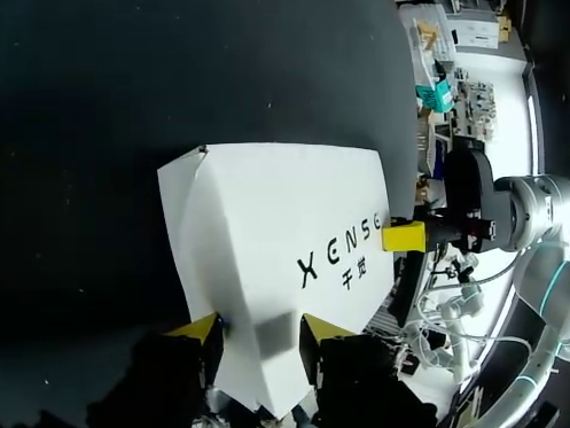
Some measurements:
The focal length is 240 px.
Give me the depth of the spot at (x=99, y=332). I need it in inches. Approximately 3.5 inches
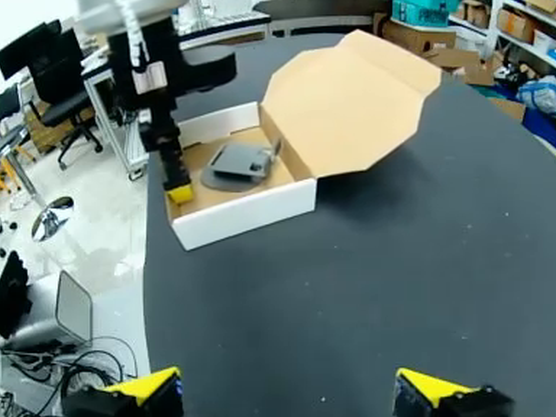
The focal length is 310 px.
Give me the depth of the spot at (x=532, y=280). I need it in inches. Approximately 9.3 inches
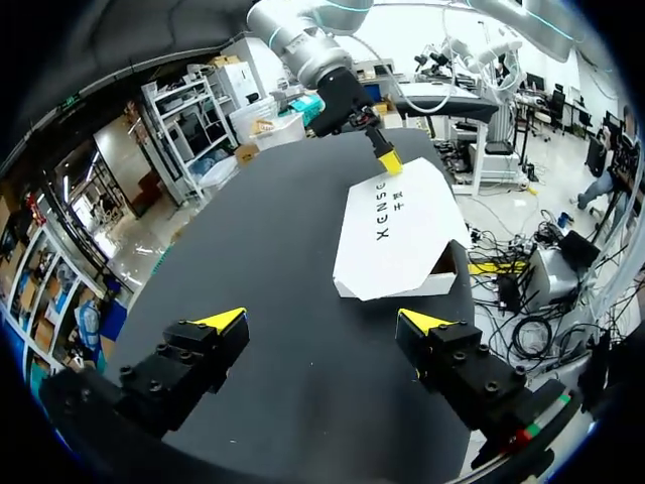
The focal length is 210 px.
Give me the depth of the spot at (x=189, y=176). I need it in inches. Approximately 100.6 inches
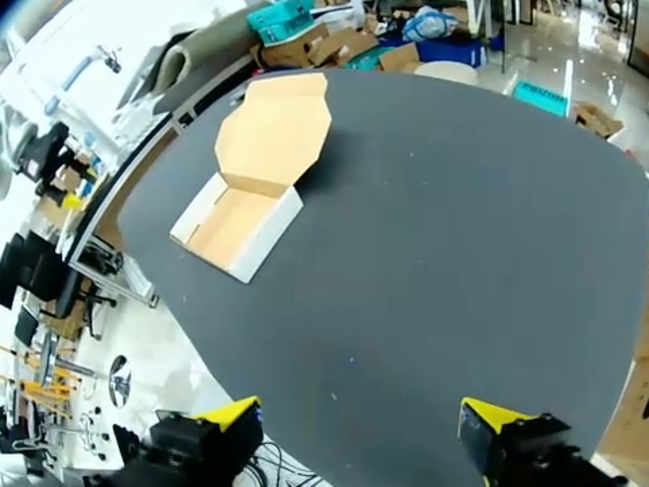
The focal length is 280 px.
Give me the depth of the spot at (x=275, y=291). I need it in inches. Approximately 14.0 inches
